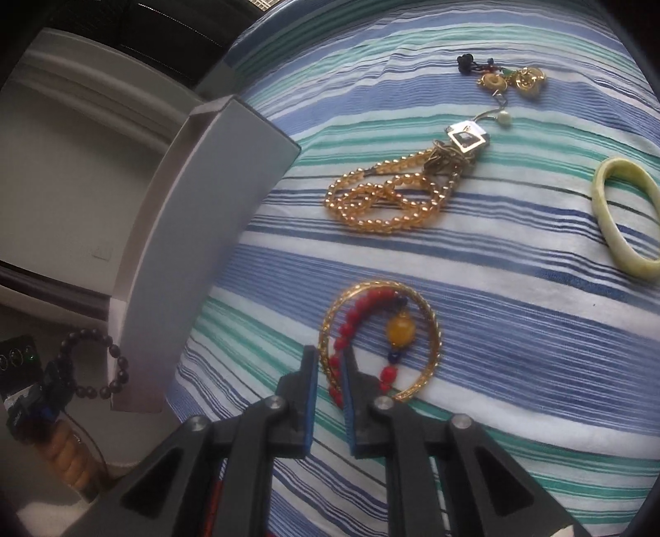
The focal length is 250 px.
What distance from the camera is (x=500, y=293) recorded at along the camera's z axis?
4.47 inches

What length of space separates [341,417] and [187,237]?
0.22 metres

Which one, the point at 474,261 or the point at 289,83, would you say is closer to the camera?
the point at 474,261

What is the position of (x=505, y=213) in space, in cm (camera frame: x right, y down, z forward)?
(10.4, -4.0, 11.8)

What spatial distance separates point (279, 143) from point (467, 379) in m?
0.26

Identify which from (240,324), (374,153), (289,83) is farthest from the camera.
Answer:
(289,83)

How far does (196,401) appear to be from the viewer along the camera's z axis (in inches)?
9.60

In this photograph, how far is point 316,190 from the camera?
214mm

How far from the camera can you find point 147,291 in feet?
0.75

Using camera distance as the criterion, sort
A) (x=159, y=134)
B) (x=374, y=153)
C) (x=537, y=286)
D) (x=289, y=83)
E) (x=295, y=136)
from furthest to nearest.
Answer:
(x=159, y=134), (x=289, y=83), (x=295, y=136), (x=374, y=153), (x=537, y=286)

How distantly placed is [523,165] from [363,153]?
12.9 centimetres

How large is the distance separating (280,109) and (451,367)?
1.310 ft

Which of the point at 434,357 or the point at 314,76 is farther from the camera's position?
the point at 314,76

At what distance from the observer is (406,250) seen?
151 millimetres

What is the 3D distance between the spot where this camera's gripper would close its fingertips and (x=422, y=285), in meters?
0.07

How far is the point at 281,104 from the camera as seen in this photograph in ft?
1.09

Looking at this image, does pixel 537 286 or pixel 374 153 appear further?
pixel 374 153

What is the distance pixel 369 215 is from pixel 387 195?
1.9cm

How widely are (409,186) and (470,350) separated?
0.11m

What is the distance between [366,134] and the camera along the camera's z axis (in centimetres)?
19.7

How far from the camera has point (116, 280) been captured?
0.46 m

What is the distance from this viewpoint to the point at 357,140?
0.20 metres

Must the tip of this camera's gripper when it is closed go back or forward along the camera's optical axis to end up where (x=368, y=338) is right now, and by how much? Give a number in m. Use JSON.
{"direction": "forward", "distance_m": 0.024}

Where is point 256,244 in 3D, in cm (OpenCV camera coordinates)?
(-7.1, -3.6, 24.1)

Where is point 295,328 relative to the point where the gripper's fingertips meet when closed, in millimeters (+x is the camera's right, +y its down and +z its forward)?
(-26, -2, 58)

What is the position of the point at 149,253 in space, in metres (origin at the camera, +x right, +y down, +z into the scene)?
(-0.183, -0.028, 0.211)

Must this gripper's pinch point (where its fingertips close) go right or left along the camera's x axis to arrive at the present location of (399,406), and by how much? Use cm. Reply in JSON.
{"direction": "right", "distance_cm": 2.2}
